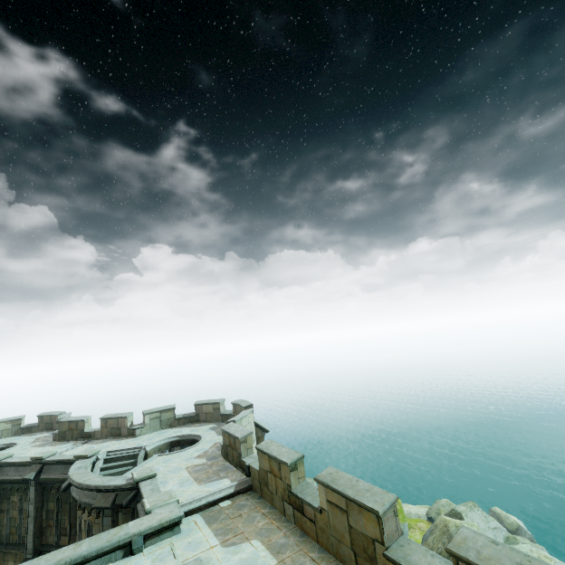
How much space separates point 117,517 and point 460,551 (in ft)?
45.6

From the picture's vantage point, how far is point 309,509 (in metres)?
8.47

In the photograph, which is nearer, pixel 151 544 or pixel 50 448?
pixel 151 544

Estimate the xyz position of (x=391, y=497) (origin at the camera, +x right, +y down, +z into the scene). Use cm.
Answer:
(250, 502, 665)

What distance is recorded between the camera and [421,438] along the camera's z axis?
71238 millimetres

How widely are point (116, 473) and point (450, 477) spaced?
59.5 metres

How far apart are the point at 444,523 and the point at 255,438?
508 inches

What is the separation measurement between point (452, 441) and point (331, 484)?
83.5 m

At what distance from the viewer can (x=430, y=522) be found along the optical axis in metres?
23.4

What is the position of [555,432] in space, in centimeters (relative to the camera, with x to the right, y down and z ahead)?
(6457, 3617, 6897)

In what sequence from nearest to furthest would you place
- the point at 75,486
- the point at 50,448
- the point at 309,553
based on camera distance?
the point at 309,553 < the point at 75,486 < the point at 50,448

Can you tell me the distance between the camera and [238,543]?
8.51 m

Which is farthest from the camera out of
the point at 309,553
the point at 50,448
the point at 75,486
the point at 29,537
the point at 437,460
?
the point at 437,460

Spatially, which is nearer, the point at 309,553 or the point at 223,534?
the point at 309,553

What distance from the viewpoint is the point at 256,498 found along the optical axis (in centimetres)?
1085

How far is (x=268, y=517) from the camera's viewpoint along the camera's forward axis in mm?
9590

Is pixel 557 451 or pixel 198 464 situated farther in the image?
pixel 557 451

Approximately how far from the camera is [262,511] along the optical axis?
999 centimetres

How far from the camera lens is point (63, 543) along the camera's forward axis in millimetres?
15914

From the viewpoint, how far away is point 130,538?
856 cm

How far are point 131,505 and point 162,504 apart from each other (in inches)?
141

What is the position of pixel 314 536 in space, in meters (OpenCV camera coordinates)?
(0.91, 7.37, 8.25)

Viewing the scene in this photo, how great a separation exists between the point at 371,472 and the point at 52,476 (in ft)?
191
